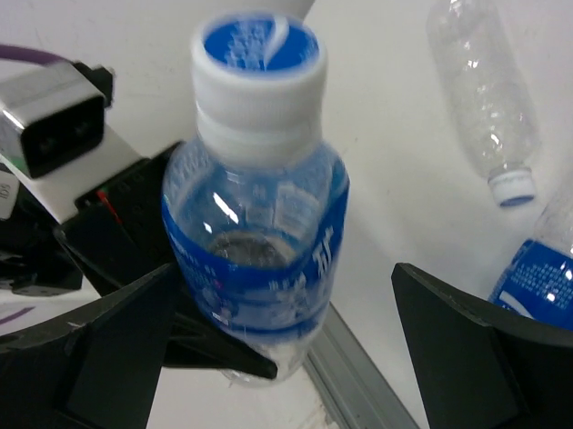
**Depth to the spot at pixel (168, 110), please. In cm, please.**
71 cm

**Tell me by how much the spot at pixel (562, 306) is farther from the camera than the spot at pixel (496, 380). In cm, please.**
15 cm

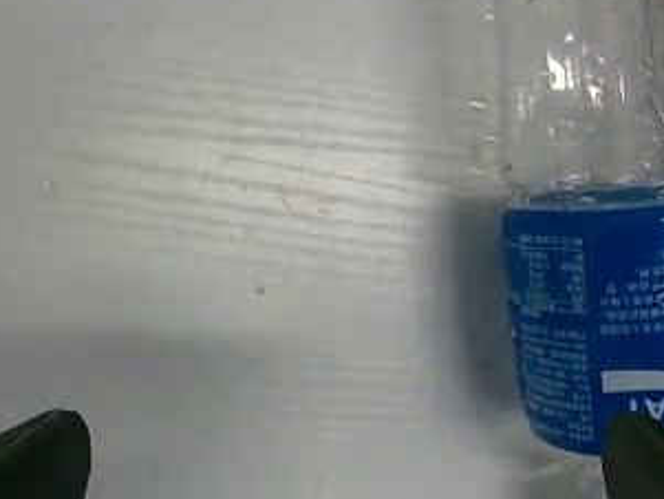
**Depth to the spot at pixel (468, 67), please. In cm, please.**
26 cm

**Tell me by how much the spot at pixel (453, 210) is farther from the camera than the spot at pixel (29, 316). In cm, please.**
4 cm

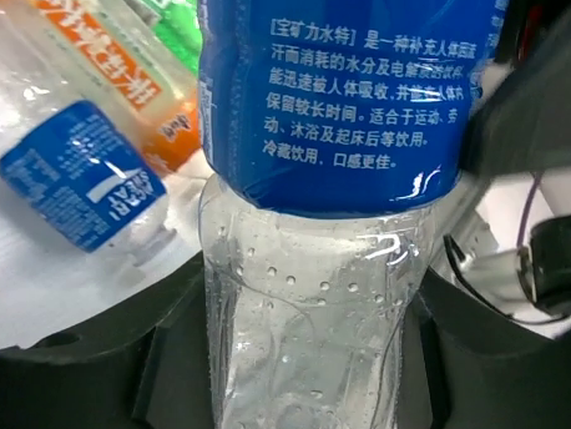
**Depth to the spot at pixel (109, 349), please. In cm, please.**
7 cm

**Tell me by how much the spot at pixel (294, 337) is farther from the camera than the spot at pixel (237, 102). In cm, please.**
3 cm

